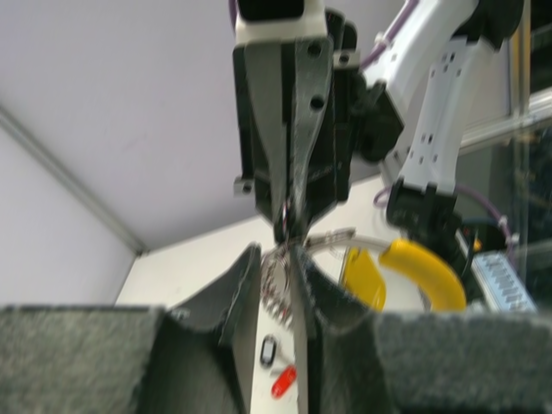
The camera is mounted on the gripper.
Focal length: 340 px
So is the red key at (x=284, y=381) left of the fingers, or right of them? Going by the photo, right.
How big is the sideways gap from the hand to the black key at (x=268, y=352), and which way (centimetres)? 1.4 cm left, more or less.
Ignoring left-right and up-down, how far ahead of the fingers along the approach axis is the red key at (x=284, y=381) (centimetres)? Close to 4.3 cm.
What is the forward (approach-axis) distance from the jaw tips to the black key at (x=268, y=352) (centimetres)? 8.8 cm forward.
